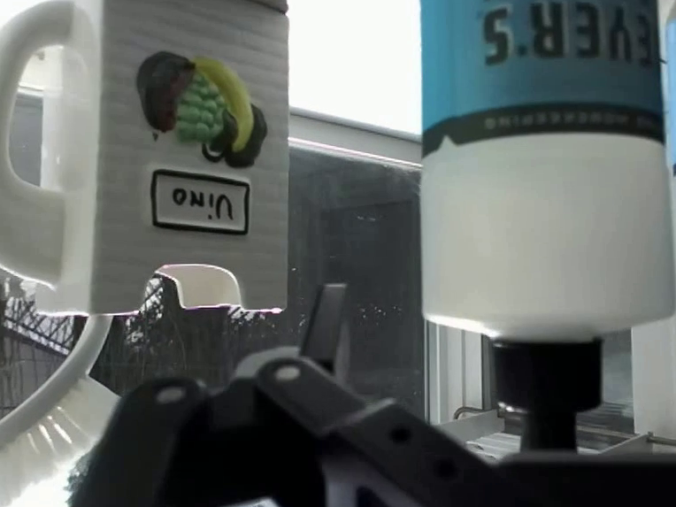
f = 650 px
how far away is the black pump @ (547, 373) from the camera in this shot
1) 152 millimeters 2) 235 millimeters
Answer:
1) 152 millimeters
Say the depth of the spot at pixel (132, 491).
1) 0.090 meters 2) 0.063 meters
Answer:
1) 0.090 meters
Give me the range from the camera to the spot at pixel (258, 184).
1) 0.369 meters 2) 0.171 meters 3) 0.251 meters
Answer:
1) 0.369 meters
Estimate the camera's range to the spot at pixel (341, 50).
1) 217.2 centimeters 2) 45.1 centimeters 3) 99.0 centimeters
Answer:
2) 45.1 centimeters
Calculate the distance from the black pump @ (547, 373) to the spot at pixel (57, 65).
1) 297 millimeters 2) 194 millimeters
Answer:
1) 297 millimeters
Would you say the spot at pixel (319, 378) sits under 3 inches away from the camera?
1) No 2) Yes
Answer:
1) No
